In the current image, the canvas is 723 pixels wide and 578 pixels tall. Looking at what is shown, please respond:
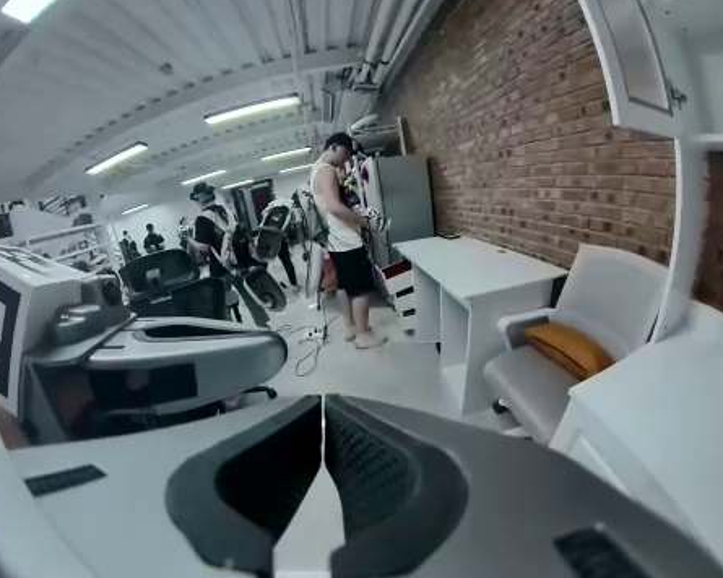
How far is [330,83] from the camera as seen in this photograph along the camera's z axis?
8.662 ft

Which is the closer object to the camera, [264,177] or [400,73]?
[400,73]

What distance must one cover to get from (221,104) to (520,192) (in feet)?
11.53

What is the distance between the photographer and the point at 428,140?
6.998 feet

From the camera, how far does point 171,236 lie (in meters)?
3.52

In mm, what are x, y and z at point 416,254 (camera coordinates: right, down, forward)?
(386, -239, 1705)

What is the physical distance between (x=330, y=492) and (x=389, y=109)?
381.5 cm

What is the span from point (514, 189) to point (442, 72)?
1.14 m

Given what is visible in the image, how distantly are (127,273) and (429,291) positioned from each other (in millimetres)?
1821

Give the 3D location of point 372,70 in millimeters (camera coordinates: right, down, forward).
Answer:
(204, -2341, 2118)

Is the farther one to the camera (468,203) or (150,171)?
(150,171)

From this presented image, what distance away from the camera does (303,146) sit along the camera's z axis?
11.496 ft

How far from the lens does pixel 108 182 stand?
284.8 centimetres

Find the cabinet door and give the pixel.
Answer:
(610, 10)

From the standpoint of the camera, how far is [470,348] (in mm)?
1090

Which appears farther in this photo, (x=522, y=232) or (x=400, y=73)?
(x=400, y=73)

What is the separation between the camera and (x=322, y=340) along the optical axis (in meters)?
2.24

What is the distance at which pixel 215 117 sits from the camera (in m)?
2.23
